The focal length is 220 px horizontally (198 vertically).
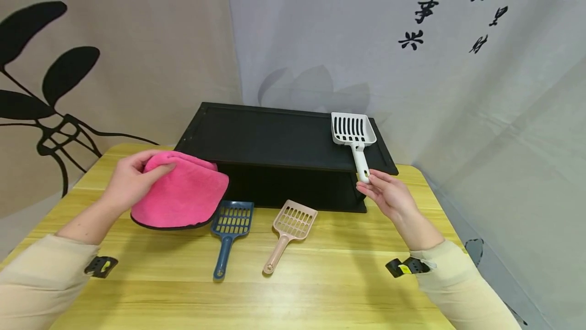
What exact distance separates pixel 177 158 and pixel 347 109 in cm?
43.4

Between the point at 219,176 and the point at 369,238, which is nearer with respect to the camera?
the point at 219,176

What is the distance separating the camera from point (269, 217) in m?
0.555

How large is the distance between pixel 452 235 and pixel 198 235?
2.094ft

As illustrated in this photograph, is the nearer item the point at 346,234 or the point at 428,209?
the point at 346,234

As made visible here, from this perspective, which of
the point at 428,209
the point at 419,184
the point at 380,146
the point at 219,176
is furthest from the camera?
the point at 419,184

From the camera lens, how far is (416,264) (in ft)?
1.079

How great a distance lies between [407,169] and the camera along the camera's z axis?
74.4cm

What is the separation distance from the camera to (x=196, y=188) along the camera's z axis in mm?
406

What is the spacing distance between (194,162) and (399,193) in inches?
14.07

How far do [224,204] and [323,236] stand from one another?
0.258 m

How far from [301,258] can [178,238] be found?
274mm

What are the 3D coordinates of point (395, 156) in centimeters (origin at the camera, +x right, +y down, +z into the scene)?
(32.6, -3.1, 72.6)

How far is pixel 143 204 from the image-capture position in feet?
1.183

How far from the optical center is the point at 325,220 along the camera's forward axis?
56.2 centimetres

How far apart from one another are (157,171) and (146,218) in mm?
101

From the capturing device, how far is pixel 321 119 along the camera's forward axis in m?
0.612

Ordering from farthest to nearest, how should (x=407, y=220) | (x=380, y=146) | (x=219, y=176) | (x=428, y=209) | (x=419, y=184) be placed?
(x=419, y=184)
(x=428, y=209)
(x=380, y=146)
(x=219, y=176)
(x=407, y=220)

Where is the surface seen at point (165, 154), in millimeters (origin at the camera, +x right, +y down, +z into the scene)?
(-206, -19, 342)

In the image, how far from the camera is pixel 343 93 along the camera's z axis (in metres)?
0.555

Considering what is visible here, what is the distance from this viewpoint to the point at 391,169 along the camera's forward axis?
1.544 feet

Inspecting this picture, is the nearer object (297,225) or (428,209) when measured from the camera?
(297,225)

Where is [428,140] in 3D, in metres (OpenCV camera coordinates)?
(0.402, -0.084, 0.670)
